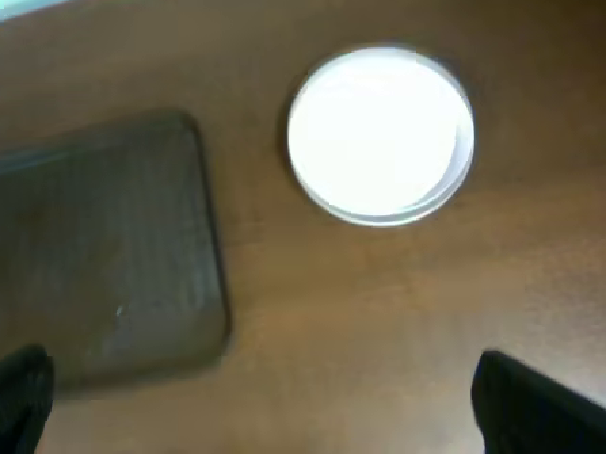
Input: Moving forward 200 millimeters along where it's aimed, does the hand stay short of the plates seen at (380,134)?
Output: Yes.
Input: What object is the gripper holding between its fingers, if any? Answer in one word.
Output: Nothing
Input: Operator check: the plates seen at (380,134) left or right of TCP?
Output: Right.
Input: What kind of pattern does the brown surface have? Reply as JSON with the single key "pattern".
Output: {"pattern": "wood grain"}
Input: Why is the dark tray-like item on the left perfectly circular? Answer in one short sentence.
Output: It isn't circular; it has straight sides and rounded corners.
